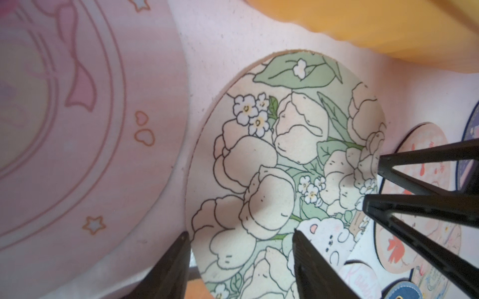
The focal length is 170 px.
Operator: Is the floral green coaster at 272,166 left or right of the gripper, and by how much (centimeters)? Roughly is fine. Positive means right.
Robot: 2
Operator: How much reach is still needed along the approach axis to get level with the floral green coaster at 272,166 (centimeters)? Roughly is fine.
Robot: 3
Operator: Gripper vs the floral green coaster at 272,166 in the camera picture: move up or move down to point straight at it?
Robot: up
